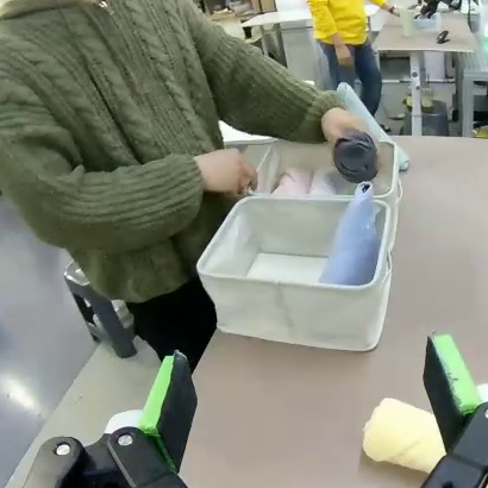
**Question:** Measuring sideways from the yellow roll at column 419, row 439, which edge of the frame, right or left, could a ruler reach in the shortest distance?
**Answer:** Right

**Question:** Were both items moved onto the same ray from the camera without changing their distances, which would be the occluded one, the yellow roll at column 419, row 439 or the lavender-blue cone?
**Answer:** The lavender-blue cone

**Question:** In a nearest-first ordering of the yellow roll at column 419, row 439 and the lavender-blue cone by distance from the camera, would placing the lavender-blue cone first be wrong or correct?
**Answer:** Wrong

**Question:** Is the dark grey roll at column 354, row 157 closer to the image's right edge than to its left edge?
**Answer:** Yes

